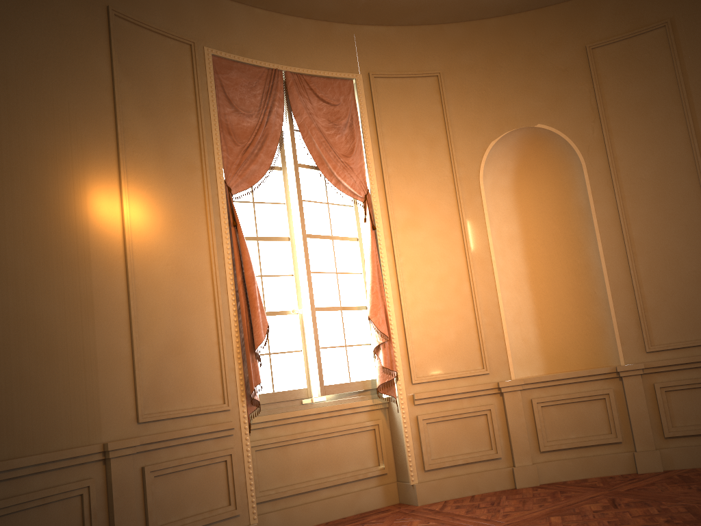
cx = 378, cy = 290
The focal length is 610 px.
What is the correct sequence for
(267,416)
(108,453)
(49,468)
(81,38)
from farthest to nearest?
(267,416) → (81,38) → (108,453) → (49,468)

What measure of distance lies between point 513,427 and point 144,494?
2946 millimetres

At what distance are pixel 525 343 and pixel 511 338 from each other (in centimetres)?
22

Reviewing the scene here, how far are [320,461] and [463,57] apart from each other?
387cm

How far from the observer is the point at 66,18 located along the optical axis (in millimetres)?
3851

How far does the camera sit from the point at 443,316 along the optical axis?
5274 millimetres

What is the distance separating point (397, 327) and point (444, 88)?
2.28 meters

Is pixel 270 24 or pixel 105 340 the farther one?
pixel 270 24

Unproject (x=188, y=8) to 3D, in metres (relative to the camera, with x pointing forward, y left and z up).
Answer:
(4.71, 1.47, 2.19)

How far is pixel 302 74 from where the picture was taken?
5.27 meters

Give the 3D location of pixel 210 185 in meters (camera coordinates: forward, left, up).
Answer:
(4.50, 1.25, 0.78)

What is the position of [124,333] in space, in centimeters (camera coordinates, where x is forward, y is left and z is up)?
(378, 158, -26)

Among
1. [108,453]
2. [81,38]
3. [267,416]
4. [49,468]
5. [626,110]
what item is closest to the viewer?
[49,468]

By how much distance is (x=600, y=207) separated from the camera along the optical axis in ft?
17.6

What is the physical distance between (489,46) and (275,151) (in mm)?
2331

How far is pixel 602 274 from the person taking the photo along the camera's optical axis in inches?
210

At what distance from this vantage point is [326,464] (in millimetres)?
4877

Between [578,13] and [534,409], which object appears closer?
[534,409]

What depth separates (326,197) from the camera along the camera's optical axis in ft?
17.4

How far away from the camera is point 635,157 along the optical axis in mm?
5321

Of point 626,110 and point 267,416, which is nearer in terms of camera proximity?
point 267,416

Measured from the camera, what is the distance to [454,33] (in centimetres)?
573

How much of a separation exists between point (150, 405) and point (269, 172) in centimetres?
207
